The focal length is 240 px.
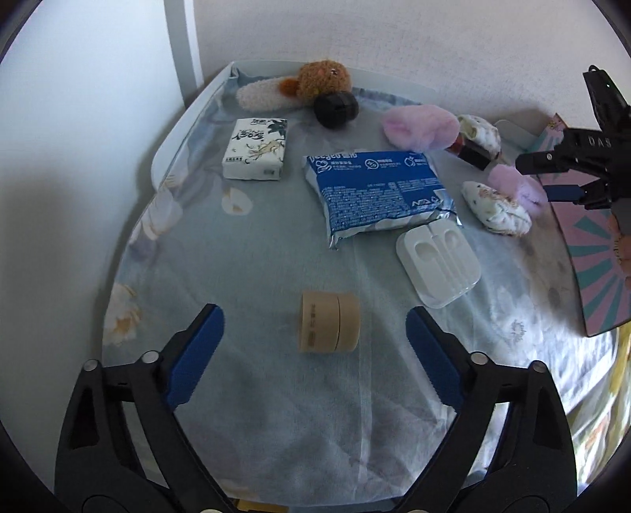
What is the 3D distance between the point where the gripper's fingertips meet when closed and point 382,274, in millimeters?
55

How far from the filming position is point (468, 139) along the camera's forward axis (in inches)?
8.86

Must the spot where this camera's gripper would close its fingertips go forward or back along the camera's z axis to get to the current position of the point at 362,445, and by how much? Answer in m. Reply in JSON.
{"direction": "back", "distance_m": 0.023}

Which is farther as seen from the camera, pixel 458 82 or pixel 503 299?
pixel 458 82

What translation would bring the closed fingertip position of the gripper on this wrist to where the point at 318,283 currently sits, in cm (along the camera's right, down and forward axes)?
(0.4, -1.8, 1.3)

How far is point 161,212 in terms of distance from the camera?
0.507ft

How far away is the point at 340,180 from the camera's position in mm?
172

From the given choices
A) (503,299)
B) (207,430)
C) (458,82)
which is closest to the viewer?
(207,430)

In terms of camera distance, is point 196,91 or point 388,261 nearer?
point 388,261

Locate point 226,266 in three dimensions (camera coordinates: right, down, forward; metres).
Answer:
(-0.053, 0.007, 0.142)

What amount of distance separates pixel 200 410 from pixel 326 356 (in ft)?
0.267

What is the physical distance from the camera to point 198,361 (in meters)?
0.079

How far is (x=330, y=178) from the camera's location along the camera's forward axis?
17.2 cm

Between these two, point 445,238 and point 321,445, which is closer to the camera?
point 321,445

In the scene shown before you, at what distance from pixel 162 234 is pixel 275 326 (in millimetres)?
103

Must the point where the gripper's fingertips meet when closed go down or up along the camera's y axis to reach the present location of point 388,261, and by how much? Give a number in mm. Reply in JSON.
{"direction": "up", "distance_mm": 31}

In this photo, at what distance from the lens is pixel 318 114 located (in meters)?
0.219

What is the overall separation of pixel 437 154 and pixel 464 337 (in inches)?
7.46

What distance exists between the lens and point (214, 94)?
8.37 inches

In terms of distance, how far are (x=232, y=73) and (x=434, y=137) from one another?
260 mm

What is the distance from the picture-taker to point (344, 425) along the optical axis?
4.40 inches

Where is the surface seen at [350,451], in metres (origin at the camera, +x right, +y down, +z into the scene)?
(0.022, 0.114, 0.105)

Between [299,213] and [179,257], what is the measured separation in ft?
0.285

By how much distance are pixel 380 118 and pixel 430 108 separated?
0.060 metres

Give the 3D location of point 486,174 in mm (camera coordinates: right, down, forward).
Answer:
(204, -94, 218)

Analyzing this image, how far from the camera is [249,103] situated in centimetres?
22.1

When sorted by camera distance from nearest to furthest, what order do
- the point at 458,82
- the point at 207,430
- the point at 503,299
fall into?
the point at 207,430 < the point at 503,299 < the point at 458,82
